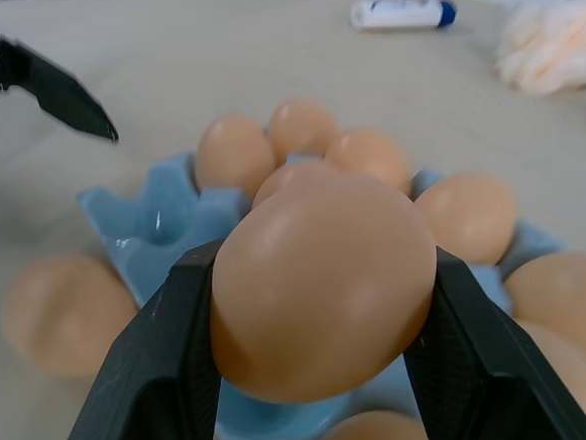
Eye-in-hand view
closer to camera: the surface at <396, 338> or the light blue egg carton located at <146, 228>?
(A) the light blue egg carton located at <146, 228>
(B) the surface at <396, 338>
(B)
From this vantage point, how far off is the surface at <84, 198>?
(A) 2.4 cm
(B) 4.8 cm
(C) 19.7 cm
(D) 9.7 cm
(C)
Say the depth of the surface at <149, 210>.
(A) 12.3 cm
(B) 36.9 cm
(C) 64.0 cm
(D) 21.3 cm
(D)
From where the camera is, is the surface at <333, 158> the more distant one compared to the surface at <253, 226>?
(A) No
(B) Yes
(B)
Measure the straight-line distance from the light blue egg carton located at <146, 228> to the surface at <333, 158>.
(A) 10.6 cm
(B) 5.6 cm
(A)
